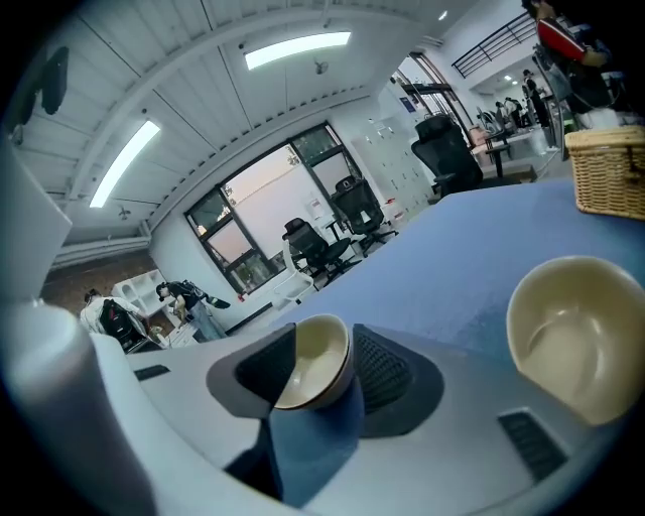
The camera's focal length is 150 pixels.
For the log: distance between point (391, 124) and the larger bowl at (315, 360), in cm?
around 357 cm
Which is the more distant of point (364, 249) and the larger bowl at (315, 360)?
point (364, 249)
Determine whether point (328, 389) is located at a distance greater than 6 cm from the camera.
yes
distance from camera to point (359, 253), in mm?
around 2640 mm
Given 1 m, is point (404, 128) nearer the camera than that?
no
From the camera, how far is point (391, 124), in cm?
around 225 cm
